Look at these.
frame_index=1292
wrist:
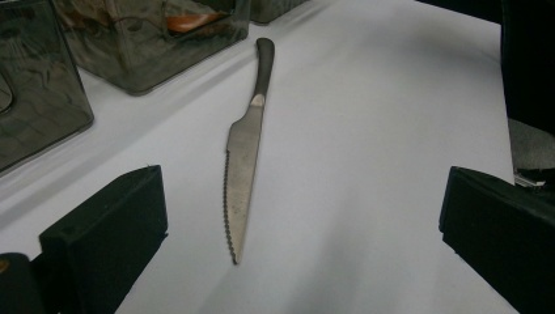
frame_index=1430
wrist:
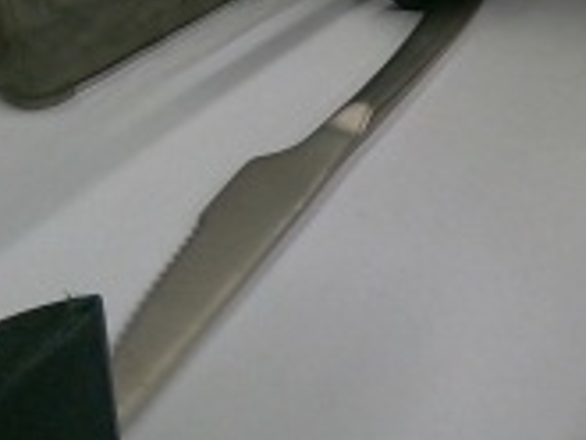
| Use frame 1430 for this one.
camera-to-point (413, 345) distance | 16.8 centimetres |
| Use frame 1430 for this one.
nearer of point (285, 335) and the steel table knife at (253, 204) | point (285, 335) |
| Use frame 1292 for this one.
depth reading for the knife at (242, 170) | 17.1 centimetres |
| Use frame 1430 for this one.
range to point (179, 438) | 15.1 centimetres |
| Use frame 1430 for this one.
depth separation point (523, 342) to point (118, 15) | 6.2 centimetres |
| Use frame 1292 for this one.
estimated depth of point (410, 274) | 14.4 centimetres |
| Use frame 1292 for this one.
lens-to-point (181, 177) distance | 16.4 centimetres |
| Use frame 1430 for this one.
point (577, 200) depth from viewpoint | 20.6 centimetres |
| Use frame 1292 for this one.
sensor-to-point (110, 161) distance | 16.4 centimetres |
